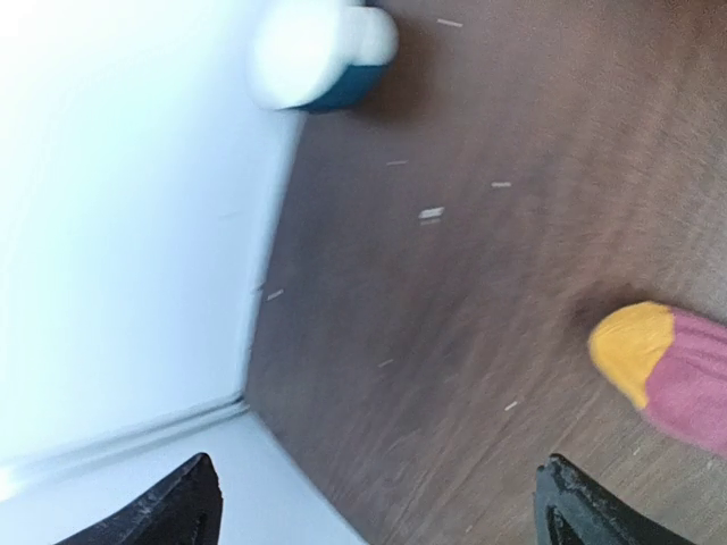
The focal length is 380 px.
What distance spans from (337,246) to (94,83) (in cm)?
25.5

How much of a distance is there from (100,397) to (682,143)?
22.95 inches

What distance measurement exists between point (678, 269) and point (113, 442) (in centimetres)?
61.8

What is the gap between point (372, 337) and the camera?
0.310 m

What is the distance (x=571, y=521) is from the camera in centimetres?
7.1

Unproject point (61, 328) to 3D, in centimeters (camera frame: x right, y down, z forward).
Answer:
(-32.1, 4.6, 30.3)

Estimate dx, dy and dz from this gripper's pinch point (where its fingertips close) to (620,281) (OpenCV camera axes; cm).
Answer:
(13.3, -5.5, 8.4)

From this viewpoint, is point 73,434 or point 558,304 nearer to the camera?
point 558,304

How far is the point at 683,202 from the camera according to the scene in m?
0.147

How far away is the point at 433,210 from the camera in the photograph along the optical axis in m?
0.252

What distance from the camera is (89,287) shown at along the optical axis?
30.9 centimetres

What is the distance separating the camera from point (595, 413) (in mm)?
194

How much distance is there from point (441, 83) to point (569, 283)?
15.3 cm

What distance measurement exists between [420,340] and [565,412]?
0.115 meters

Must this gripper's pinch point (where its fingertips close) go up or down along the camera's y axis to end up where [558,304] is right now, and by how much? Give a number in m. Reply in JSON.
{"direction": "up", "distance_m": 0.041}

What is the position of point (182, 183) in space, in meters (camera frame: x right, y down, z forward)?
(-0.184, -0.097, 0.329)

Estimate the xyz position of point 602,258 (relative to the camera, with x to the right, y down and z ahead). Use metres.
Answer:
(0.125, -0.014, 0.183)

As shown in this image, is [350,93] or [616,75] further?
[350,93]

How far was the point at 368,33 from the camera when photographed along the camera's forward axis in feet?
0.742

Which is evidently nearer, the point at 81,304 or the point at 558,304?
the point at 558,304

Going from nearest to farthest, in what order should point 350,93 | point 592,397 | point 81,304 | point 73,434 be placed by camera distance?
1. point 592,397
2. point 350,93
3. point 81,304
4. point 73,434

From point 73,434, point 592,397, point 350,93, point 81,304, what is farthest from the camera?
point 73,434

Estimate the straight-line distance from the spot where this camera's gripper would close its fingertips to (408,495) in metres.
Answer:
0.261

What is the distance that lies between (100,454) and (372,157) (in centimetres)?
50.9

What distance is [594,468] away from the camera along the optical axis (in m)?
0.196

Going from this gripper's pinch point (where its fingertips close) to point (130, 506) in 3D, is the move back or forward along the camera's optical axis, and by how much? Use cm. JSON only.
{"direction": "back", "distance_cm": 3.2}

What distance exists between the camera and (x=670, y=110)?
142mm
